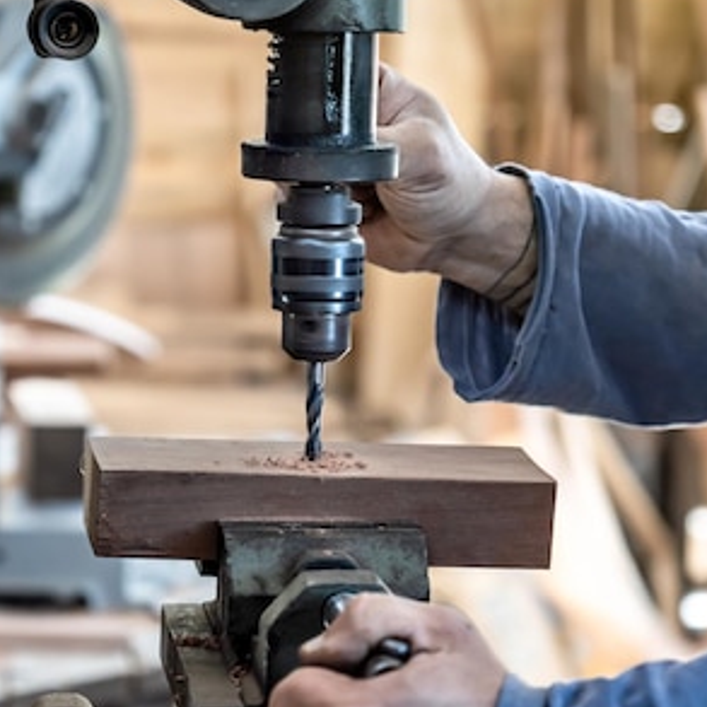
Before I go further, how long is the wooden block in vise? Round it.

around 0.2m

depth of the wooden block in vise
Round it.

around 1.7m

